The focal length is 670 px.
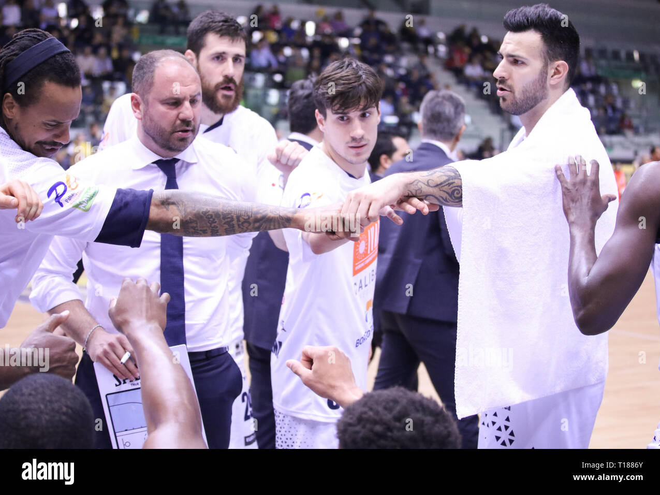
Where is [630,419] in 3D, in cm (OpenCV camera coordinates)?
(207, 118, 457)

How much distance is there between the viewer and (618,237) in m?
1.79

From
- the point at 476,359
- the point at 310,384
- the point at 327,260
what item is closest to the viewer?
the point at 310,384

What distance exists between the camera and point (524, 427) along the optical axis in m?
2.28

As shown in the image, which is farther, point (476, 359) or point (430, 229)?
point (430, 229)

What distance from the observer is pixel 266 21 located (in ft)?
55.1

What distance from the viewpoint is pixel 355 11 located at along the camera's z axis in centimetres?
1904

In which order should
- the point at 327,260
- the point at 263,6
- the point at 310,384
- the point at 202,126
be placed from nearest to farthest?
the point at 310,384 → the point at 327,260 → the point at 202,126 → the point at 263,6

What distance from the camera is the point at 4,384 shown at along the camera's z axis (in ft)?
6.30

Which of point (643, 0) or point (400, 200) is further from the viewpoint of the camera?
point (643, 0)

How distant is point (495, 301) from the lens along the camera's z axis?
208 cm

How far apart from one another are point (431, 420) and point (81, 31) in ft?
47.0

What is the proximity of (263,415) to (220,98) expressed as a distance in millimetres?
1722

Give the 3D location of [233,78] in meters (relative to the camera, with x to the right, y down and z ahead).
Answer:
(-0.52, -0.90, 3.55)

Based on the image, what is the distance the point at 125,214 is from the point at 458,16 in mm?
19641

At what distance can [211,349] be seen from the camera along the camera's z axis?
7.73ft

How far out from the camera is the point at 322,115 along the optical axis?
9.36ft

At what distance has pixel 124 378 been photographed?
6.94 ft

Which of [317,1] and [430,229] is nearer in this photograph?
[430,229]

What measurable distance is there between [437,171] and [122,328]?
1130mm

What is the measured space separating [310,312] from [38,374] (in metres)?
1.39

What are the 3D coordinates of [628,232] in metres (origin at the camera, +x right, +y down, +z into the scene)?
(0.80, -0.04, 1.77)

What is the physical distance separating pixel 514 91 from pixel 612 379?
3.90m
